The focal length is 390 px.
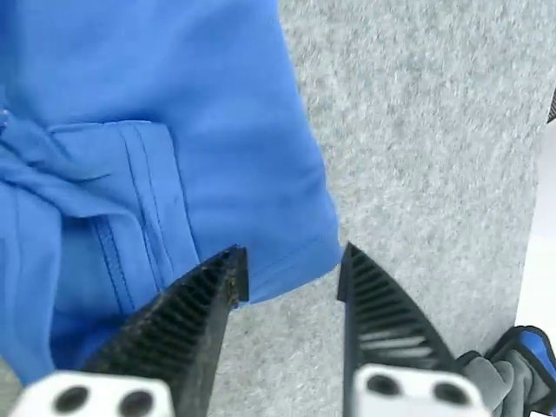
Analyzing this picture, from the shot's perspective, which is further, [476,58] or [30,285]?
[476,58]

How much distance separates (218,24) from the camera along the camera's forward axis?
147mm

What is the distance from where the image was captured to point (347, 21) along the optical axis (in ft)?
0.609

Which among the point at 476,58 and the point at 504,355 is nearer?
the point at 476,58

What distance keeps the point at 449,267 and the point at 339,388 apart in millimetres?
122

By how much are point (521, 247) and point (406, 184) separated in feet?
0.544

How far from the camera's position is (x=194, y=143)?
0.163 meters

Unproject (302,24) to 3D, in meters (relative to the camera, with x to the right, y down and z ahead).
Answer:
(0.013, -0.079, 0.175)

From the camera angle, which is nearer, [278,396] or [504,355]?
[278,396]

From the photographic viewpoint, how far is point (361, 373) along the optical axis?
7.9 centimetres

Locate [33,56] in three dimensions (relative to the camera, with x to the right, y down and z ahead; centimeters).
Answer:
(-7.8, -4.8, 12.9)

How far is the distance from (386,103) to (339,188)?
5.2 centimetres

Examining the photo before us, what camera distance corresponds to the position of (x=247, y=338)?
0.227m

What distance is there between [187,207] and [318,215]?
0.196 ft

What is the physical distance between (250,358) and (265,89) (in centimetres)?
15.6

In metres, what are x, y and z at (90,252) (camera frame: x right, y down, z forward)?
(-0.074, 0.020, 0.160)

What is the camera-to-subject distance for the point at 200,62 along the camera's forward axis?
0.151m

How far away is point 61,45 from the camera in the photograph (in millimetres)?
132

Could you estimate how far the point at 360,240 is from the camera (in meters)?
0.242

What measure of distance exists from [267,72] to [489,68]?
161mm

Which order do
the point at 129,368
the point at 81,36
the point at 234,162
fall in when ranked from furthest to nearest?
the point at 234,162, the point at 81,36, the point at 129,368

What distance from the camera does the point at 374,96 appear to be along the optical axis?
208 millimetres

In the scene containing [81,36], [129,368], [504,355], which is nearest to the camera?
[129,368]
